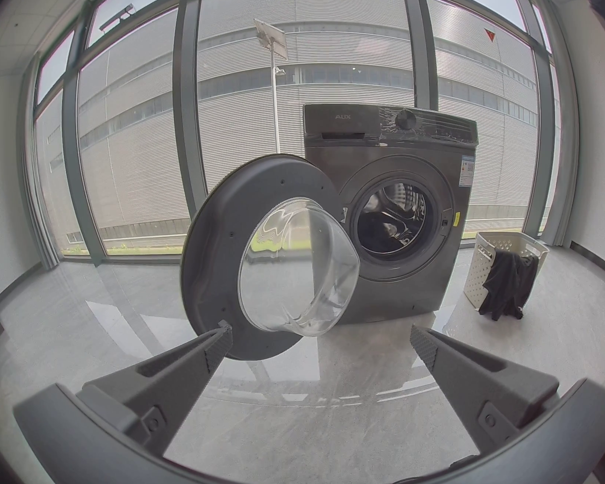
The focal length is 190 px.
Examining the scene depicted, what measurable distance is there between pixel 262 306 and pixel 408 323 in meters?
0.722

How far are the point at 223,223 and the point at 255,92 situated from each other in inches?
45.38

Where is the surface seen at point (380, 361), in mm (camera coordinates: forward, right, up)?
(617, 285, -454)

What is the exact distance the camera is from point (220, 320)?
0.937ft

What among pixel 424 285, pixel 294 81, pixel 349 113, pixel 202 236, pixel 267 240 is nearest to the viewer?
pixel 202 236

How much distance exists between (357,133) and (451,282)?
102.5cm

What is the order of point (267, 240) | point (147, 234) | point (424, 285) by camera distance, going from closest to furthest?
point (267, 240), point (424, 285), point (147, 234)

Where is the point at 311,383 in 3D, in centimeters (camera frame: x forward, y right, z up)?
(58.0, 2.5, -49.3)

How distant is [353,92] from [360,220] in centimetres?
89.7

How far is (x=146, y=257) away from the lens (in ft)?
4.816

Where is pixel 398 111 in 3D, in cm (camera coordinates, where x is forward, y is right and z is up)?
(43.7, 26.9, 37.4)

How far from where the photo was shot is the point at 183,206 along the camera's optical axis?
1280mm

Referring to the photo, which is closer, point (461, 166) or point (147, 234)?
point (461, 166)

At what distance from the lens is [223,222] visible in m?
0.259

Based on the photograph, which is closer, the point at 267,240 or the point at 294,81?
the point at 267,240

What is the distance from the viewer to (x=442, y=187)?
52.8 cm

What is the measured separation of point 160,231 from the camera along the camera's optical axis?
4.573ft

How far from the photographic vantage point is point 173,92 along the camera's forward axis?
32.10 inches

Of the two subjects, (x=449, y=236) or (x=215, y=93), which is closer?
(x=449, y=236)

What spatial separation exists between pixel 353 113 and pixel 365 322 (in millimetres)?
797

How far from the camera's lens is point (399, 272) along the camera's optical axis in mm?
673

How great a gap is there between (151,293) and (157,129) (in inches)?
44.20

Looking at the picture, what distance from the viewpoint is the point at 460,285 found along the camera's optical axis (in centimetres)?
89.5
